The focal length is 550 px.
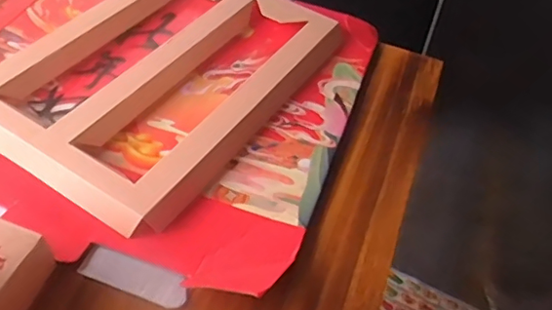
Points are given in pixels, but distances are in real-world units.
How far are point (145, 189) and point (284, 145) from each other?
163 millimetres

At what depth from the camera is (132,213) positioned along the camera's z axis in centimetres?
50.6

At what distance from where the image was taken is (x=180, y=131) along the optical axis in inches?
24.06

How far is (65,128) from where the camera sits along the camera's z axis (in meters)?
0.573

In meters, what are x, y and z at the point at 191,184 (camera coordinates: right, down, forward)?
(-0.085, 0.029, 0.552)

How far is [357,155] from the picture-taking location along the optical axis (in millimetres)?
627

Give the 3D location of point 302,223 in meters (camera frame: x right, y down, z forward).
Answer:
(0.026, 0.067, 0.541)

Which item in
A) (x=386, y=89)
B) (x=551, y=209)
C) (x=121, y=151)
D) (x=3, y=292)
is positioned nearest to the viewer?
(x=3, y=292)

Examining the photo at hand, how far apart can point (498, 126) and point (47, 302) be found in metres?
1.555

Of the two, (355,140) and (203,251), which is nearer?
(203,251)

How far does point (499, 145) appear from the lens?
171.1 centimetres

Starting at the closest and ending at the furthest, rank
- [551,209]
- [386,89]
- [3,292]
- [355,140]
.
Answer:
[3,292], [355,140], [386,89], [551,209]

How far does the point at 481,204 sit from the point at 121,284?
4.160 feet

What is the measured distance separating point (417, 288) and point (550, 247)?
42.0 cm

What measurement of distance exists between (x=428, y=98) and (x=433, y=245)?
84.5cm

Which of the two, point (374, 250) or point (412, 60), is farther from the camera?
point (412, 60)

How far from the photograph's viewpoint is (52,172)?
0.540 metres

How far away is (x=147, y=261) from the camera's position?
497 millimetres

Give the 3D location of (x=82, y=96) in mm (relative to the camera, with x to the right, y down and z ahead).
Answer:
(-225, -68, 635)

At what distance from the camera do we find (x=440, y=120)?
1.624m

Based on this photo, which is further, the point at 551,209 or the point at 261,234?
the point at 551,209

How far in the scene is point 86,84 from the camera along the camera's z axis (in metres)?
0.651

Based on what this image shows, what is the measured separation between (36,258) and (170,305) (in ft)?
0.392
